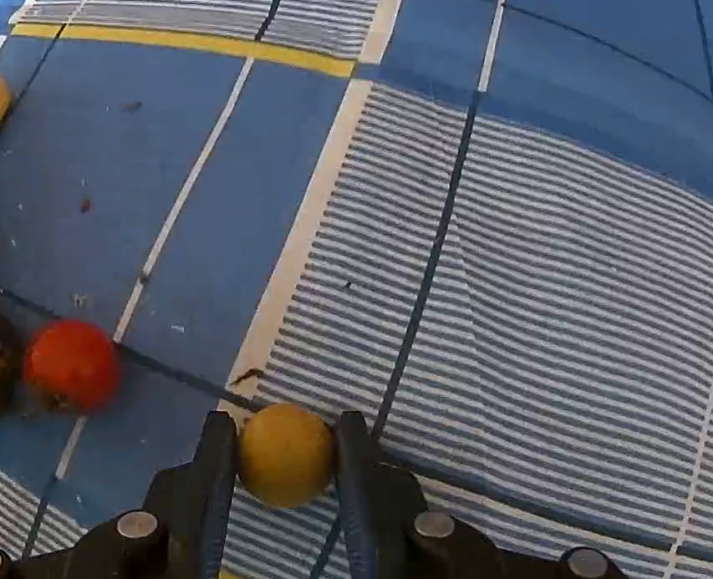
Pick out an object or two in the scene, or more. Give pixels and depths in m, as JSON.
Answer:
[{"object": "small red fruit", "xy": [69, 364], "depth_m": 0.111}, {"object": "small yellow ball-shaped fruit", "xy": [287, 456], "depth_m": 0.107}]

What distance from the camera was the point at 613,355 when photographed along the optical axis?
129 millimetres

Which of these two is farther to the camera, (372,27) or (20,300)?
(372,27)

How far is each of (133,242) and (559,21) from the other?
17.0 centimetres

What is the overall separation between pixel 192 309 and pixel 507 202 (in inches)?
3.72

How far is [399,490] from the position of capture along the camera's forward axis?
0.09 meters

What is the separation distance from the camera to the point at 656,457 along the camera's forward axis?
0.389ft

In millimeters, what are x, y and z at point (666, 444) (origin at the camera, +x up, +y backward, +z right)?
(-42, -120, 88)

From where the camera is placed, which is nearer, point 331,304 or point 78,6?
point 331,304

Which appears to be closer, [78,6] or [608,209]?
[608,209]

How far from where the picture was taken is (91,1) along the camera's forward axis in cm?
17.8

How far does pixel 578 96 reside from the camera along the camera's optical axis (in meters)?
0.15

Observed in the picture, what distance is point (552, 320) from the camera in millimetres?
132

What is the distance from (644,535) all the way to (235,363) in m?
0.12

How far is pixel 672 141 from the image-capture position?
14.8cm

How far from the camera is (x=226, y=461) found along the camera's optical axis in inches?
3.95

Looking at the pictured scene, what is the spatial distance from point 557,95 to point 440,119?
0.04 meters

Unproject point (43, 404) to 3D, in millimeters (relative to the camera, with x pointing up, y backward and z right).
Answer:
(-30, -110, -79)
